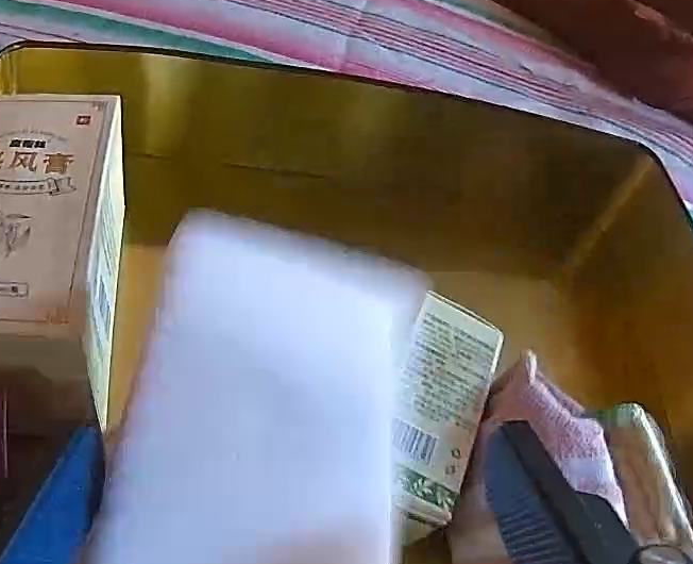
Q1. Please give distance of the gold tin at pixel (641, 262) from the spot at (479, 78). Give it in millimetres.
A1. 147 mm

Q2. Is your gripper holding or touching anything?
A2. possibly a blurry white object

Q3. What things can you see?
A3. gold container, printed boxes, blurry white object, pink fabric, striped cloth

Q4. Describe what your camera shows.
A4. A gold-coloured container on a striped cloth holds printed boxes and pink fabric, with a blurry white object in front and parts of a gripper at the bottom edge.

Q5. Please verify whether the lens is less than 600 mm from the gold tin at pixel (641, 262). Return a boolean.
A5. true

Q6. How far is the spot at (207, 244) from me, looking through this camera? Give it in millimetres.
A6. 153 mm

